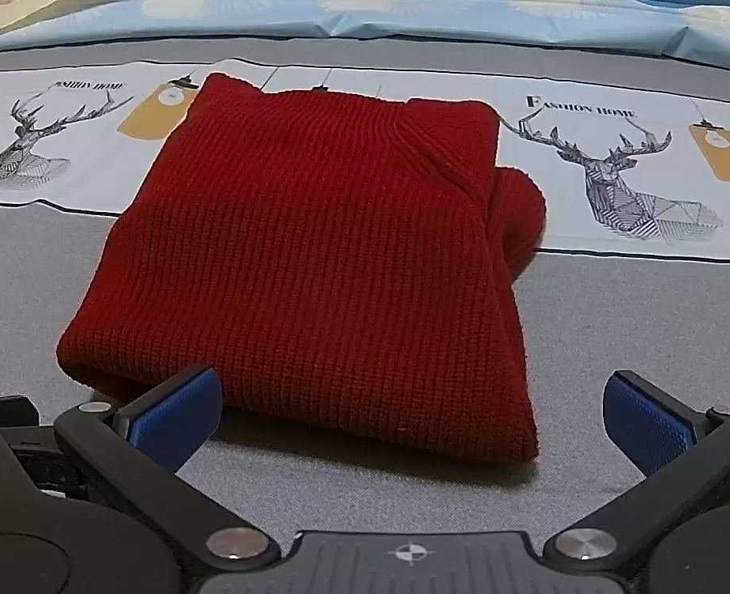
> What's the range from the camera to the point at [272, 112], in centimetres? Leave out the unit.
40.9
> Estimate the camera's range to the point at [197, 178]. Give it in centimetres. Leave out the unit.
35.1
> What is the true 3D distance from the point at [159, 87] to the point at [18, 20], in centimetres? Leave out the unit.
42.8
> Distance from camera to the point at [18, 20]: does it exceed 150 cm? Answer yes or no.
no
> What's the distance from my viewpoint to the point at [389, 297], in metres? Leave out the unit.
0.297
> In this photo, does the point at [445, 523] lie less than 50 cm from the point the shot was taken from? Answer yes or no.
yes
